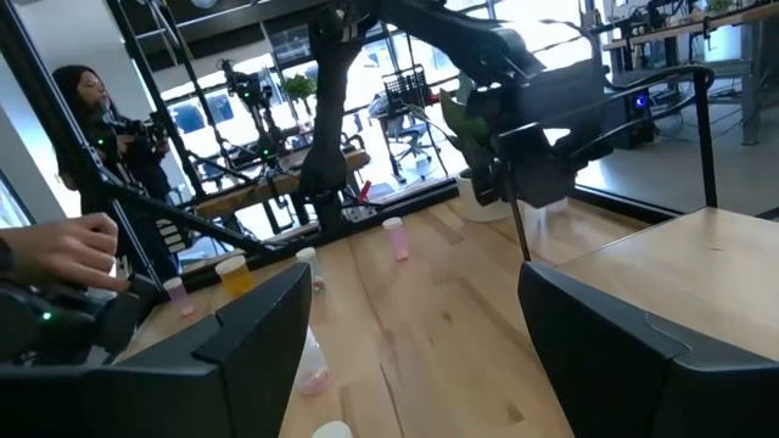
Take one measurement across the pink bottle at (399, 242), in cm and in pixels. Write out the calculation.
Physical span ≈ 6.0 cm
Endpoints: (390, 219), (406, 258)
Span in pixels = √((406 − 390)² + (258 − 219)²) = 42 px
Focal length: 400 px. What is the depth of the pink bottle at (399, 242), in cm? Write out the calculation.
Distance = focal length × physical span / span in pixels = 400 × 6.0 / 42 = 57.1 cm
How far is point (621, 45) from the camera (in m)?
3.20
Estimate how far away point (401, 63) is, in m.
3.10
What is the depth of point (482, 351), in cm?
34.8
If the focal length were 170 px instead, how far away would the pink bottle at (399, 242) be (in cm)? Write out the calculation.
Distance = focal length × physical span / span in pixels = 170 × 6.0 / 42 = 24.3 cm
